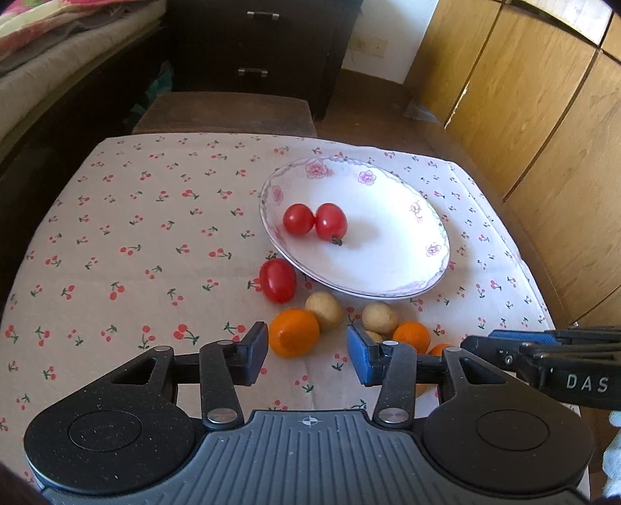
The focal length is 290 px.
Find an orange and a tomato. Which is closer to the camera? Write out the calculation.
Orange: at (294, 330), depth ≈ 18.5 cm
Tomato: at (276, 274), depth ≈ 21.4 cm
Depths: 18.5 < 21.4
Answer: orange
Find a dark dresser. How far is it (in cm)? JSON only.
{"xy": [285, 48], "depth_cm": 70.7}
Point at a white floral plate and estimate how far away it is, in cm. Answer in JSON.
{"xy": [393, 253], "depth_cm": 27.8}
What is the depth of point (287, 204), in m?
0.278
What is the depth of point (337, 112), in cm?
104.0
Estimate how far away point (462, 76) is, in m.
0.806
